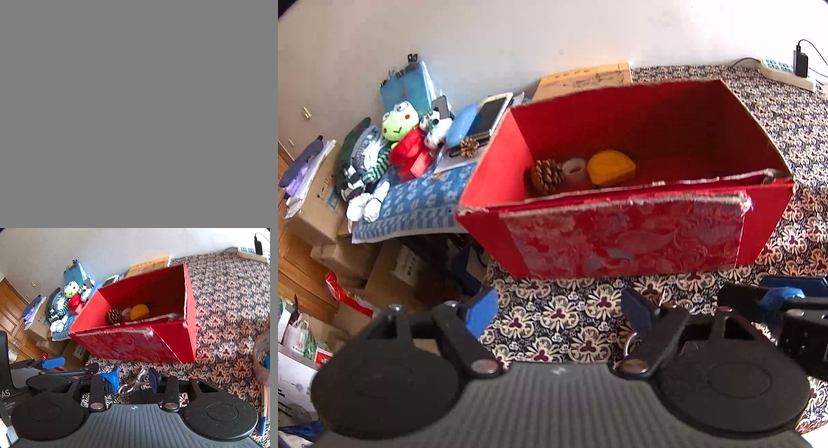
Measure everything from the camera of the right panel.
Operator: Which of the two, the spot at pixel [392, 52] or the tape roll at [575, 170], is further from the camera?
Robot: Probably the spot at pixel [392, 52].
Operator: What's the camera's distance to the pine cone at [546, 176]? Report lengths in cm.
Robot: The pine cone at [546, 176] sits about 33.4 cm away.
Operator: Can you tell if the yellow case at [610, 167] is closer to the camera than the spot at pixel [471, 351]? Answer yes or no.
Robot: No.
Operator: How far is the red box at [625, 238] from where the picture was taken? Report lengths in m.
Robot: It's 0.204 m away.
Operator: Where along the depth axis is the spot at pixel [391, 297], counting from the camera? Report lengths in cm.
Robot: Depth: 96.6 cm.
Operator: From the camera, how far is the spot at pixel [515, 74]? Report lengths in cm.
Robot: The depth is 63.8 cm.
